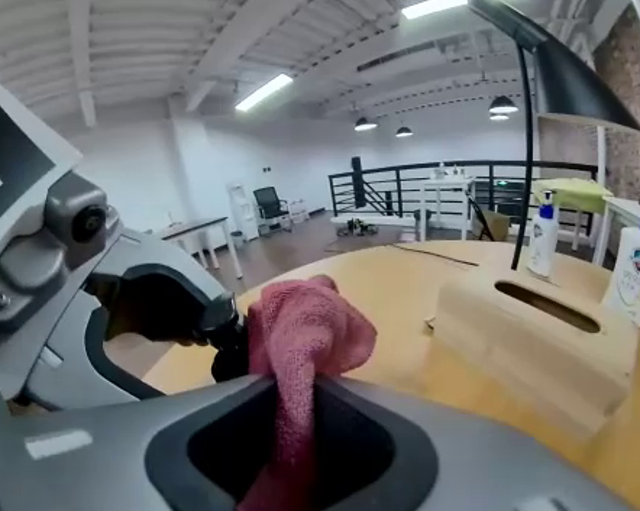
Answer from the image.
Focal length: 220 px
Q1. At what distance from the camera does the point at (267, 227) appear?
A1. 415 cm.

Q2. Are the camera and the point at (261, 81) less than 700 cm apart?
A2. Yes.

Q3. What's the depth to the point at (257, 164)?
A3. 404 cm.

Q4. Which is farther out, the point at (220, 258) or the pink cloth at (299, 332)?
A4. The point at (220, 258).

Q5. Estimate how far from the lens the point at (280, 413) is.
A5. 8 cm.

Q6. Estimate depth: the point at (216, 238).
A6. 344 cm.

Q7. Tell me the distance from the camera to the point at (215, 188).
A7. 347 cm.

